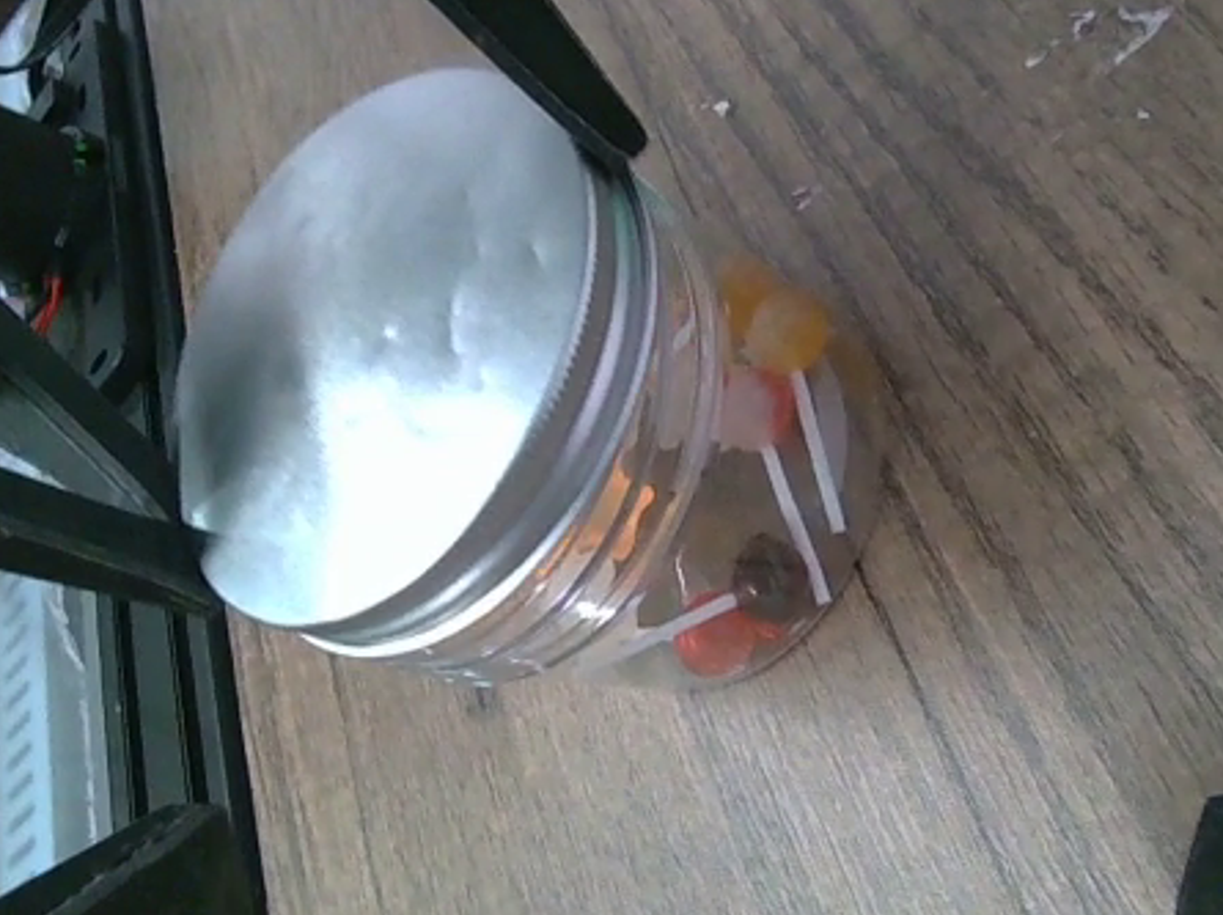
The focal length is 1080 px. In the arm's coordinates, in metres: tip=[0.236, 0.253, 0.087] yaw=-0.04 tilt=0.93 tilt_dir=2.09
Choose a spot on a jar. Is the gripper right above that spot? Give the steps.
Jar: at (509, 432)
Going straight down, the gripper lands at: (1019, 854)
Error right in the picture ≈ -0.028 m
Error up in the picture ≈ 0.047 m
Picture right, in the arm's axes = (cos(yaw), sin(yaw)) = (cos(-0.04), sin(-0.04)) = (0.999, -0.040)
Picture up, in the arm's axes = (-sin(yaw), cos(yaw)) = (0.040, 0.999)
Move = error right × picture right + error up × picture up = -0.028 × (0.999, -0.040) + 0.047 × (0.040, 0.999) = (-0.026, 0.048) m
Target = tip + move = (0.236, 0.253) + (-0.026, 0.048) = (0.210, 0.301) m
Length of the move = √((-0.026)² + 0.048²) = 0.055 m
Lined up (within 0.02 m)? 0.055 ≥ 0.02, so no
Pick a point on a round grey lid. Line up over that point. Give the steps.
Round grey lid: at (386, 322)
Going straight down, the gripper lands at: (1019, 854)
Error right in the picture ≈ -0.053 m
Error up in the picture ≈ 0.068 m
Picture right, in the arm's axes = (cos(yaw), sin(yaw)) = (cos(-0.04), sin(-0.04)) = (0.999, -0.040)
Picture up, in the arm's axes = (-sin(yaw), cos(yaw)) = (0.040, 0.999)
Move = error right × picture right + error up × picture up = -0.053 × (0.999, -0.040) + 0.068 × (0.040, 0.999) = (-0.050, 0.070) m
Target = tip + move = (0.236, 0.253) + (-0.050, 0.070) = (0.186, 0.323) m
Length of the move = √((-0.050)² + 0.070²) = 0.086 m
Lined up before moving (within 0.02 m)? 0.086 ≥ 0.02, so no
